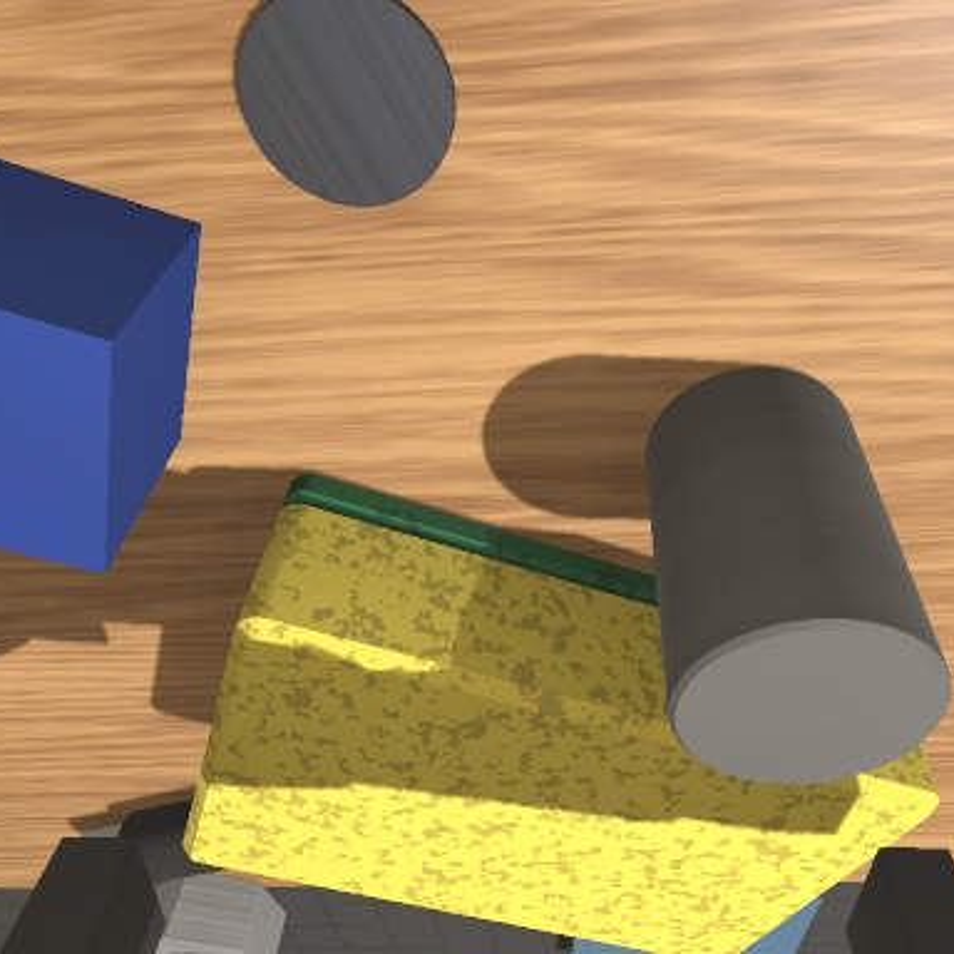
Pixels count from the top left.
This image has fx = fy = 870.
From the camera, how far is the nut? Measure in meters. 0.221 m
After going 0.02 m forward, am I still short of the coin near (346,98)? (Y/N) Y
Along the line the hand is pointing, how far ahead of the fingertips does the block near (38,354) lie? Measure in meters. 0.012 m
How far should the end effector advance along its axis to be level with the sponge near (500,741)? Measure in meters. 0.014 m
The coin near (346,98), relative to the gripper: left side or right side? left
